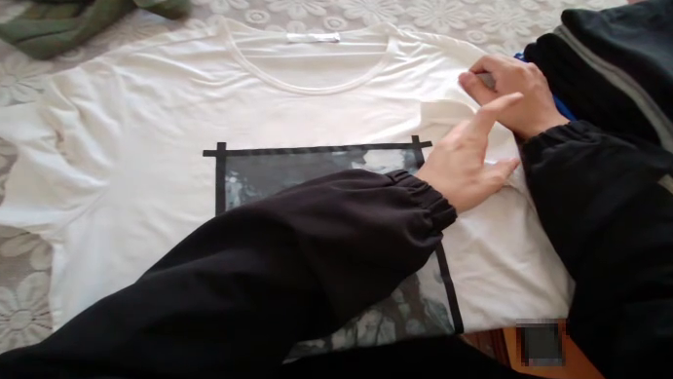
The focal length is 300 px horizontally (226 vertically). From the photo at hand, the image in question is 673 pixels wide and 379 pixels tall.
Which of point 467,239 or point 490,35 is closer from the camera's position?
point 467,239

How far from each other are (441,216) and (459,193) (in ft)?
0.104

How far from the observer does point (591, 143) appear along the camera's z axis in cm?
26.1

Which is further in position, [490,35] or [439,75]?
[490,35]

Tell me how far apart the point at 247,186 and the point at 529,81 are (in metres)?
0.334

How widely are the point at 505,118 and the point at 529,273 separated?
0.726 ft

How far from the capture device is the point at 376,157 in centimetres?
33.3

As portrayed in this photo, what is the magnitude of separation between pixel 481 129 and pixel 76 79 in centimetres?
41.2

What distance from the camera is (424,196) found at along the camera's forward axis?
238 millimetres

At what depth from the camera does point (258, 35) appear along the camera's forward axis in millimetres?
390

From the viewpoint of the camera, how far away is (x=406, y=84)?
37.3cm

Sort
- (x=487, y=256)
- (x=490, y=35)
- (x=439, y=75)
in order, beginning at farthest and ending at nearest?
1. (x=490, y=35)
2. (x=439, y=75)
3. (x=487, y=256)

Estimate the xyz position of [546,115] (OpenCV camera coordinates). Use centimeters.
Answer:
(23.5, -11.0, 31.2)

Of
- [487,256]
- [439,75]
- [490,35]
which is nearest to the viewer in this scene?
[487,256]

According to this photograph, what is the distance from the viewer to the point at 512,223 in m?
0.301

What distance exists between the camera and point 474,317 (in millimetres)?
272

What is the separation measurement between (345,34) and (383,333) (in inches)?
17.91

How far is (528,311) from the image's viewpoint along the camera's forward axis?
271 mm

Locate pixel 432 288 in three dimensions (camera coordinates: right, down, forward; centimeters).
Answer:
(9.4, 12.7, 28.2)

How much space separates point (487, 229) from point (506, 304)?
96mm

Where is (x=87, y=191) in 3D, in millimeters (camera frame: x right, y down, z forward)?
(-225, 3, 312)

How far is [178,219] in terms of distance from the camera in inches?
12.19
